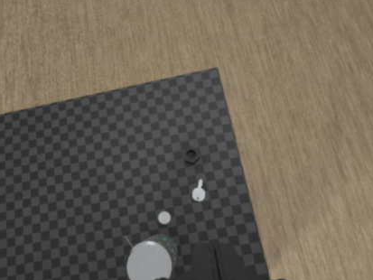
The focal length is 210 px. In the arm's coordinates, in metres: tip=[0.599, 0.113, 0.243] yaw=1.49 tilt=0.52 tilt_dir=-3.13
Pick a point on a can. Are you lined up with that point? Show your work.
Can: pixel (151, 261)
Where the gripper would land: (201, 221)
Error right in the picture: about -0.080 m
Error up in the picture: about -0.055 m
Picture right, in the arm's axes = (cos(yaw), sin(yaw)) = (cos(1.49), sin(1.49)) = (0.081, 0.997)
Picture up, in the arm's axes = (-sin(yaw), cos(yaw)) = (-0.997, 0.081)
Move = error right * picture right + error up * picture up = -0.080 * (0.081, 0.997) + (-0.055) * (-0.997, 0.081) = (0.048, -0.084) m
Target = tip + move = (0.599, 0.113) + (0.048, -0.084) = (0.647, 0.029) m
Distance to move = sqrt(0.048^2 + (-0.084)^2) = 0.097 m
Lined up (within 0.02 m)? 0.097 >= 0.02, so no
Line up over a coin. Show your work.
Coin: pixel (164, 217)
Where the gripper would land: (201, 221)
Error right in the picture: about -0.076 m
Error up in the picture: about 0.007 m
Picture right, in the arm's axes = (cos(yaw), sin(yaw)) = (cos(1.49), sin(1.49)) = (0.081, 0.997)
Picture up, in the arm's axes = (-sin(yaw), cos(yaw)) = (-0.997, 0.081)
Move = error right * picture right + error up * picture up = -0.076 * (0.081, 0.997) + 0.007 * (-0.997, 0.081) = (-0.013, -0.075) m
Target = tip + move = (0.599, 0.113) + (-0.013, -0.075) = (0.586, 0.038) m
Distance to move = sqrt((-0.013)^2 + (-0.075)^2) = 0.076 m
Already lined up (within 0.02 m)? 0.076 >= 0.02, so no
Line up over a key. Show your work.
Key: pixel (199, 192)
Where the gripper would land: (201, 221)
Error right in the picture: about -0.004 m
Error up in the picture: about 0.060 m
Picture right, in the arm's axes = (cos(yaw), sin(yaw)) = (cos(1.49), sin(1.49)) = (0.081, 0.997)
Picture up, in the arm's axes = (-sin(yaw), cos(yaw)) = (-0.997, 0.081)
Move = error right * picture right + error up * picture up = -0.004 * (0.081, 0.997) + 0.060 * (-0.997, 0.081) = (-0.060, 0.001) m
Target = tip + move = (0.599, 0.113) + (-0.060, 0.001) = (0.539, 0.114) m
Distance to move = sqrt((-0.060)^2 + 0.001^2) = 0.060 m
Already lined up (within 0.02 m)? 0.060 >= 0.02, so no
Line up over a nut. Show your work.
Nut: pixel (190, 150)
Where the gripper would land: (201, 221)
Error right in the picture: about -0.022 m
Error up in the picture: about 0.150 m
Picture right, in the arm's axes = (cos(yaw), sin(yaw)) = (cos(1.49), sin(1.49)) = (0.081, 0.997)
Picture up, in the arm's axes = (-sin(yaw), cos(yaw)) = (-0.997, 0.081)
Move = error right * picture right + error up * picture up = -0.022 * (0.081, 0.997) + 0.150 * (-0.997, 0.081) = (-0.151, -0.010) m
Target = tip + move = (0.599, 0.113) + (-0.151, -0.010) = (0.448, 0.103) m
Distance to move = sqrt((-0.151)^2 + (-0.010)^2) = 0.151 m
Already lined up (within 0.02 m)? 0.151 >= 0.02, so no
